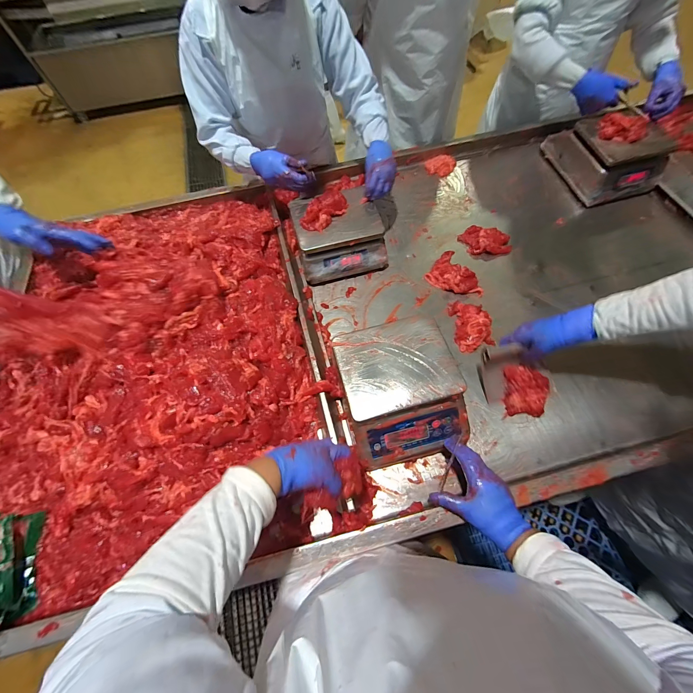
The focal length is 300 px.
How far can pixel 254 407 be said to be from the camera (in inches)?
24.00

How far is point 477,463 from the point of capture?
520mm

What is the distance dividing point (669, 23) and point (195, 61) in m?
1.272

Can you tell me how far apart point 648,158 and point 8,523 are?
1656 millimetres

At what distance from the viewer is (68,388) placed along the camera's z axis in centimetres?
59.3

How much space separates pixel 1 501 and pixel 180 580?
0.599 meters

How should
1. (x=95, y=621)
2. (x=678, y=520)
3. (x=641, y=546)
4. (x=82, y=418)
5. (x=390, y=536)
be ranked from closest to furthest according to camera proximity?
(x=95, y=621)
(x=390, y=536)
(x=82, y=418)
(x=678, y=520)
(x=641, y=546)

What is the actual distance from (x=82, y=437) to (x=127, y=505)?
0.170 m

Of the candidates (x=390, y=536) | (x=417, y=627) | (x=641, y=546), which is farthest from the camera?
(x=641, y=546)

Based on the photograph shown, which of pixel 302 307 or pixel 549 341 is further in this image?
pixel 302 307

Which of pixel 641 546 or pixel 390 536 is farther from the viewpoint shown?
pixel 641 546

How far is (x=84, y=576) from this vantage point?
1.756 ft

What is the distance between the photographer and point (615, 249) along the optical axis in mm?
830

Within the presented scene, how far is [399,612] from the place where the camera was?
0.243m

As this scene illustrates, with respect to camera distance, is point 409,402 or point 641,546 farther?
point 641,546

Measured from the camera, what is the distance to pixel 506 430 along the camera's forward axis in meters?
0.635

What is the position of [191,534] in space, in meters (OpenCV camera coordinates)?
(-0.166, 0.202, 0.321)

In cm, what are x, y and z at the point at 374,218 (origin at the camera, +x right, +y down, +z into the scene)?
(7.4, -33.5, 78.4)

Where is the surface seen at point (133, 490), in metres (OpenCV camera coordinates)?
(-0.394, 0.267, 0.555)

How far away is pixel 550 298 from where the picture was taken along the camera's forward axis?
2.542ft

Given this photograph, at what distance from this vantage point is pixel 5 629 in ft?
1.682

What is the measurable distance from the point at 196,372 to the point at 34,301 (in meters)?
0.380

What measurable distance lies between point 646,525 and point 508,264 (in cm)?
81.5
